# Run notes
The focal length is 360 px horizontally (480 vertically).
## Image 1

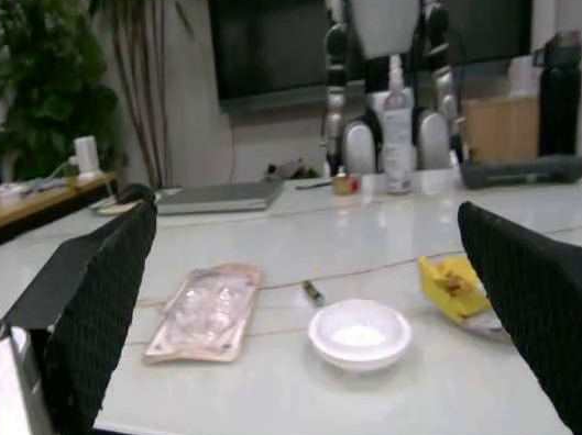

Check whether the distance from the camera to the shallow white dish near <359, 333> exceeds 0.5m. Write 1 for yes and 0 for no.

0

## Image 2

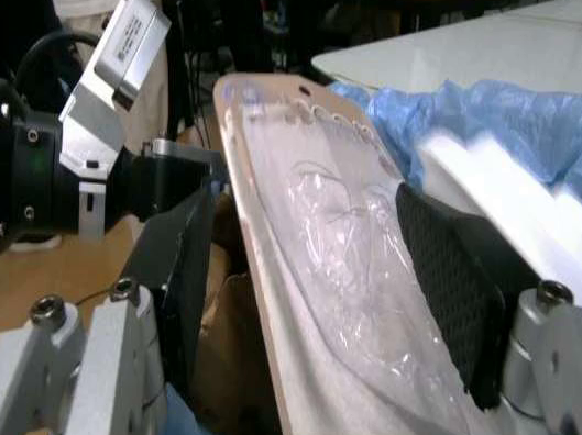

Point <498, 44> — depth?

0.531m

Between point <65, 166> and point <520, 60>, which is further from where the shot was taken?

point <520, 60>

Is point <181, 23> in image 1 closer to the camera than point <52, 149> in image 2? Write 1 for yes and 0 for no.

0

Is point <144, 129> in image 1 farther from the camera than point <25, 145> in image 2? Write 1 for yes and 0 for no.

1

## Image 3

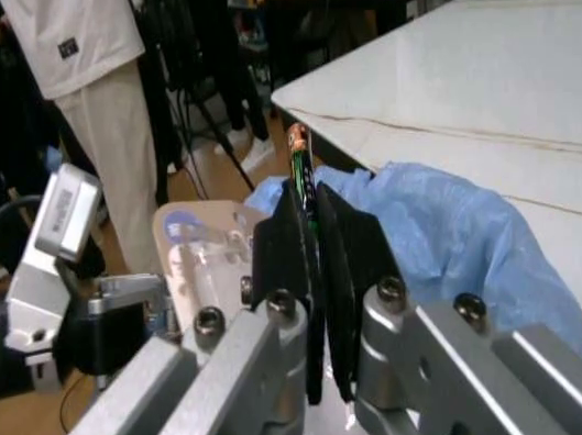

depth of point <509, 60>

0.458m

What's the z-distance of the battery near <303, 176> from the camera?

0.137m

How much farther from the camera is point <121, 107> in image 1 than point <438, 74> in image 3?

2.316m

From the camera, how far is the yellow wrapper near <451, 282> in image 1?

0.351m

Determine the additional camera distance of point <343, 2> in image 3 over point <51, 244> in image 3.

1.176m

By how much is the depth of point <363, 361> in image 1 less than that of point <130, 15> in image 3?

0.618m

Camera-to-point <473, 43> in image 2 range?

0.544m

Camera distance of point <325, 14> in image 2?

2.056m

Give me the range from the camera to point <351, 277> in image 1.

0.462m

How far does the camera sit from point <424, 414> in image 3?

0.080m

